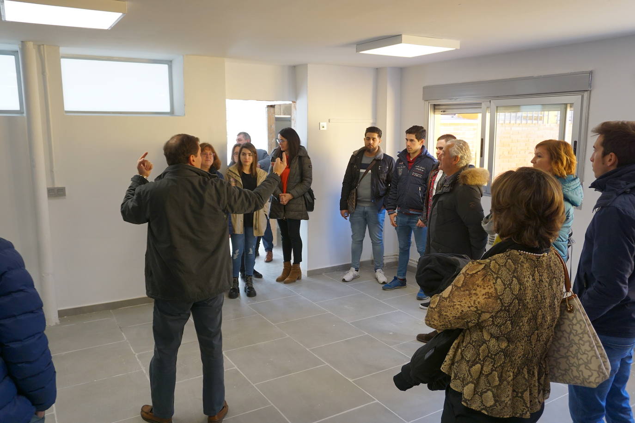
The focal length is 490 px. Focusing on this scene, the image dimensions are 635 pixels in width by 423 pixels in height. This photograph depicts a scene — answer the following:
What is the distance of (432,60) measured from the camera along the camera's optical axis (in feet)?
16.5

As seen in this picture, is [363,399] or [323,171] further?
[323,171]

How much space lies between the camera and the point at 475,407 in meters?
1.48

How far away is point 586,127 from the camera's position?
3.92 metres

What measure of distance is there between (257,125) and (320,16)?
4219 mm

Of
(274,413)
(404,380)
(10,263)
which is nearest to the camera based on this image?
(10,263)

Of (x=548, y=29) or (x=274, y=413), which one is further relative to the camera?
(x=548, y=29)

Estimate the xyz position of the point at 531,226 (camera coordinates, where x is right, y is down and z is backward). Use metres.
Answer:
(0.63, 0.04, -1.42)

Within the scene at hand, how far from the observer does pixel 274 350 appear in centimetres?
364

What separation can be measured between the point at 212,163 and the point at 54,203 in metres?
1.39

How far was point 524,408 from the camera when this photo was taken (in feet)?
4.90

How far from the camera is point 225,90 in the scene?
16.4 feet

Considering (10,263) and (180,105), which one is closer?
(10,263)

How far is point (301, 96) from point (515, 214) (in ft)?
13.9

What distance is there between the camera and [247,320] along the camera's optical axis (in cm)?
423

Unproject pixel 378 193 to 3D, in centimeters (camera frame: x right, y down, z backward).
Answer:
(64, -19, -512)

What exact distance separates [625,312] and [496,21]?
206 cm

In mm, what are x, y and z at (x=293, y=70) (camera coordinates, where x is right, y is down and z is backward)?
(-269, -1595, -5492)

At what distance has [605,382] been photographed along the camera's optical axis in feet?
6.39

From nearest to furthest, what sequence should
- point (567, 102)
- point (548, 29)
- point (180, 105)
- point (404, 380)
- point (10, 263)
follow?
point (10, 263) < point (404, 380) < point (548, 29) < point (567, 102) < point (180, 105)

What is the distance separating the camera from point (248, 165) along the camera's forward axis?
15.6 ft

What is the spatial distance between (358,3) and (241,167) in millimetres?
2415

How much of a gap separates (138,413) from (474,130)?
4074 mm
